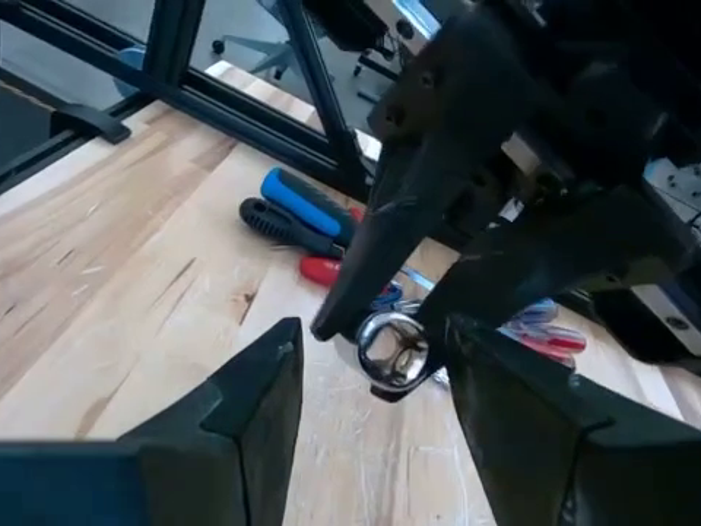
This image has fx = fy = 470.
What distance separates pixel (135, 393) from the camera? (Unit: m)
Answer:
0.252m
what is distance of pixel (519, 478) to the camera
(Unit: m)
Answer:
0.076m
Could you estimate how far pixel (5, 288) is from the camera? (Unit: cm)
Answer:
25.9cm
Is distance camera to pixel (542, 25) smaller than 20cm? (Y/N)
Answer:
Y
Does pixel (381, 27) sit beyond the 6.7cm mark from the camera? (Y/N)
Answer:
Y
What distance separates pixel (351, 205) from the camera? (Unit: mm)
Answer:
503mm
